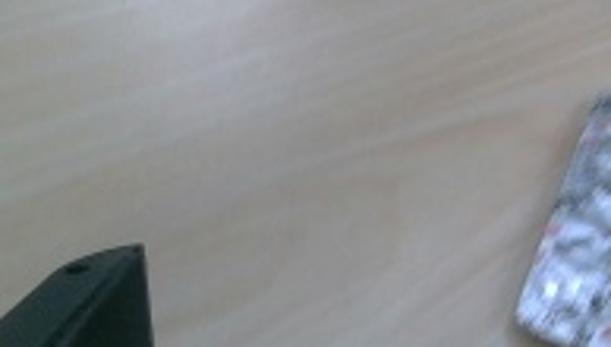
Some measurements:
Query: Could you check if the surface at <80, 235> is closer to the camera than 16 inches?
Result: Yes.
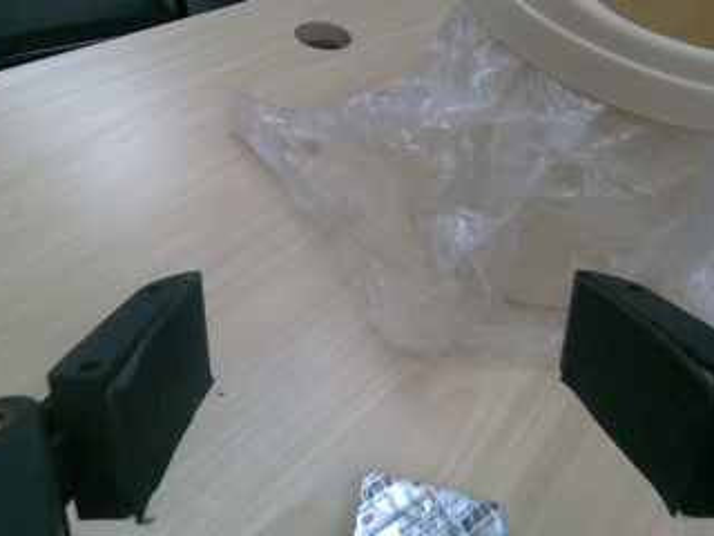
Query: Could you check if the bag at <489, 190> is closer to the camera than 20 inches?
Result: Yes.
